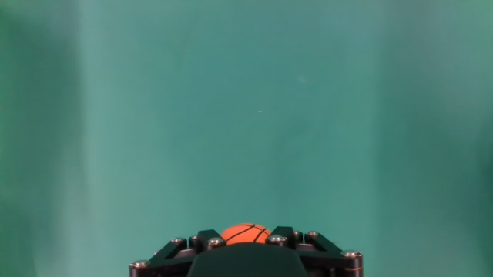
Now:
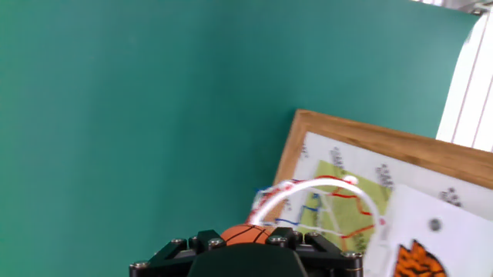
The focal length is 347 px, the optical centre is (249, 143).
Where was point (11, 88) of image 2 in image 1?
[190, 172]
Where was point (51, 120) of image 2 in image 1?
[240, 193]
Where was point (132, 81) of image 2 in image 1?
[316, 125]
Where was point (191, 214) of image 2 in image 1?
[427, 262]
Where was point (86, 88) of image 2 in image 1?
[268, 147]
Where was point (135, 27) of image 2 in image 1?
[305, 61]
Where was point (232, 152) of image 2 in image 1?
[459, 174]
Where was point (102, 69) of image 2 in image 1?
[279, 122]
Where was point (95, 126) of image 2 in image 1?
[288, 187]
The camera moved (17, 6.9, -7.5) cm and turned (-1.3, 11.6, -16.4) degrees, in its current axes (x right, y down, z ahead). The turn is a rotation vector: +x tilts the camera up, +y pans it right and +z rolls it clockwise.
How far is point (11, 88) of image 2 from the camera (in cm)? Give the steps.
Match in image 1: (190, 172)
Lens distortion: small
With the camera's turn undone = (190, 172) rotated by (1.3, -11.6, 16.4) degrees = (110, 136)
Disparity in x = 110 - 11 = 99 px
Pixels from centre = 110 - 249 = -139 px
Depth = (focal length * move right - pixels from centre * move ahead) / disparity = (347 * 17 - (-139) * (-7.5)) / 99 = (5899 - 1042.5) / 99 = 4856.5 / 99 = 49.1 cm
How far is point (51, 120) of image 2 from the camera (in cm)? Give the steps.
Match in image 1: (240, 193)
Lens distortion: small
With the camera's turn undone = (240, 193) rotated by (1.3, -11.6, 16.4) degrees = (156, 172)
Disparity in x = 156 - 51 = 105 px
Pixels from centre = 156 - 249 = -93 px
Depth = (focal length * move right - pixels from centre * move ahead) / disparity = (347 * 17 - (-93) * (-7.5)) / 105 = (5899 - 697.5) / 105 = 5201.5 / 105 = 49.5 cm
